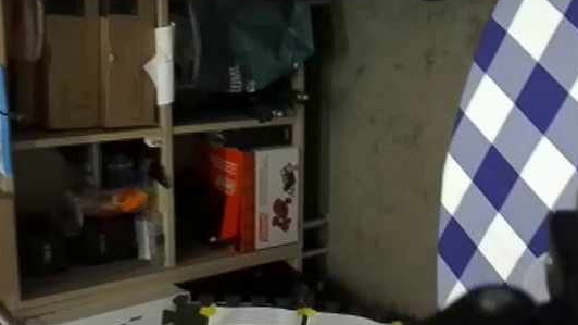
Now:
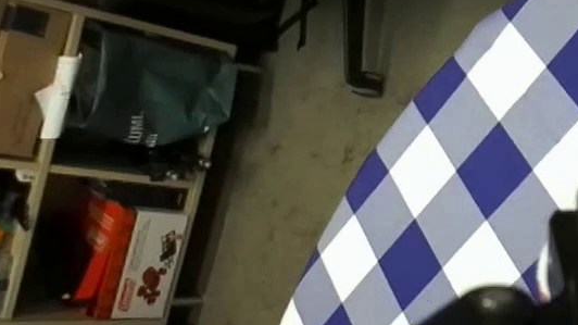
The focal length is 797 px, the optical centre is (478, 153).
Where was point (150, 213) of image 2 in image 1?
[265, 152]
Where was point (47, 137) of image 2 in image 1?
[163, 103]
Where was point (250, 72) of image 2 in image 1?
[321, 4]
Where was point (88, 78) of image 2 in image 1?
[184, 43]
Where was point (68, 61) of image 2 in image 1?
[164, 31]
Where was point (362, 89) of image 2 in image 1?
out of view
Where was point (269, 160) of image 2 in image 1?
[358, 82]
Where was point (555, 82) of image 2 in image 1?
out of view
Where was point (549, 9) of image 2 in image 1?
out of view
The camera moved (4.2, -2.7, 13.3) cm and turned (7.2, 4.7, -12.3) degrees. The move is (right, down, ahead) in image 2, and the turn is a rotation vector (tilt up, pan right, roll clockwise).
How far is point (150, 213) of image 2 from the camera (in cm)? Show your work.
Match in image 1: (265, 152)
Lens distortion: small
Corrected for the turn = (265, 152) rotated by (-7.2, -4.7, 12.3) degrees = (187, 199)
Shift in x = 187 - 150 = 37 px
Pixels from centre = 187 - 478 = -291 px
Depth = (focal length × move right - pixels from centre × move ahead) / shift = (797 × 4.2 - (-291) × 13.3) / 37 = (3347.4 - (-3870.3)) / 37 = 7217.7 / 37 = 195.1 cm
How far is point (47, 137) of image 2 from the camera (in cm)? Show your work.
Match in image 1: (163, 103)
Lens distortion: small
Corrected for the turn = (163, 103) rotated by (-7.2, -4.7, 12.3) degrees = (95, 127)
Shift in x = 95 - 47 = 48 px
Pixels from centre = 95 - 478 = -383 px
Depth = (focal length × move right - pixels from centre × move ahead) / shift = (797 × 4.2 - (-383) × 13.3) / 48 = (3347.4 - (-5093.9)) / 48 = 8441.3 / 48 = 175.9 cm
